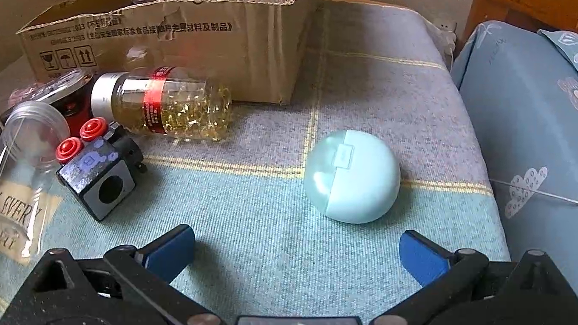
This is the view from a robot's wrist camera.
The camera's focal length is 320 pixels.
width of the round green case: 0.051 meters
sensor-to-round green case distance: 0.153 meters
